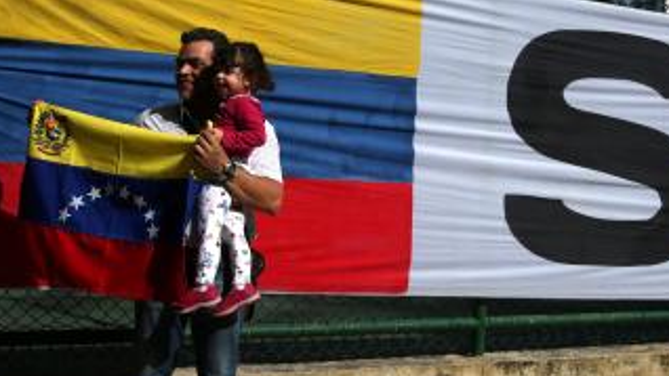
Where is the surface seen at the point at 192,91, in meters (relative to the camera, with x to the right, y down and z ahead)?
(-0.51, -0.35, 3.80)

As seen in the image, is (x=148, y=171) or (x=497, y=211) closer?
(x=148, y=171)

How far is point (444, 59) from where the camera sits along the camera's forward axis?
4.75 m

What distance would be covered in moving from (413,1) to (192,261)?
1.74m

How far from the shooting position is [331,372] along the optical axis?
4484mm

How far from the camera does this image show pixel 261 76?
3777 millimetres

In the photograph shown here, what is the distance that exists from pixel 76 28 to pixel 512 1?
1989 millimetres

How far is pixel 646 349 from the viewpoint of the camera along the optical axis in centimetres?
516

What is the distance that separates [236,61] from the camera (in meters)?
3.72

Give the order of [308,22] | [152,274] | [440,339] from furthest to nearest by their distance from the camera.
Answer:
[440,339]
[308,22]
[152,274]

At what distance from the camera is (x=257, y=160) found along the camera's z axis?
147 inches

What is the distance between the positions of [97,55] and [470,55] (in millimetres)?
1667

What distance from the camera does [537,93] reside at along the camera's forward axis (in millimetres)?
4937

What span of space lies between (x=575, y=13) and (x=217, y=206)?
2.29 meters

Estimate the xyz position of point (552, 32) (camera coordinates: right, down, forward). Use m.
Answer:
(1.07, -0.77, 4.96)

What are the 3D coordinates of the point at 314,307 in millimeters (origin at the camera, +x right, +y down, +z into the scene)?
(-142, 892, 7762)

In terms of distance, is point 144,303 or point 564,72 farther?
point 564,72

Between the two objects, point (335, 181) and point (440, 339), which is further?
point (440, 339)

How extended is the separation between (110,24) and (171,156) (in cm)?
80

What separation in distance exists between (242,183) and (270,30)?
3.44ft

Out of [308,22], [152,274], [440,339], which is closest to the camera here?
[152,274]

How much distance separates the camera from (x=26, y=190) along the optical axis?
12.8 ft

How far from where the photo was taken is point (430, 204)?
4.75 metres
